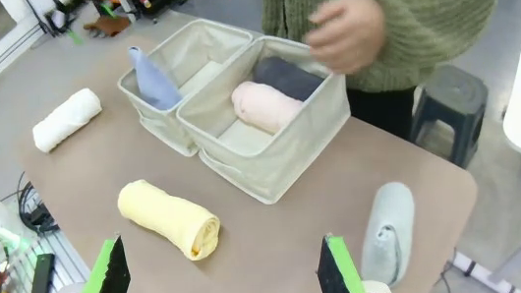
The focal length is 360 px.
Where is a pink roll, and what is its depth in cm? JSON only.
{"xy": [261, 106], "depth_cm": 70.0}
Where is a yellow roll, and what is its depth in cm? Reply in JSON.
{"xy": [192, 228], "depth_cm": 57.4}
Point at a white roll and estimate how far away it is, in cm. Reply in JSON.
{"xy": [83, 106], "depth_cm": 95.0}
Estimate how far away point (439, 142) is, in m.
1.524
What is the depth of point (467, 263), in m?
1.147
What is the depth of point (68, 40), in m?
3.557
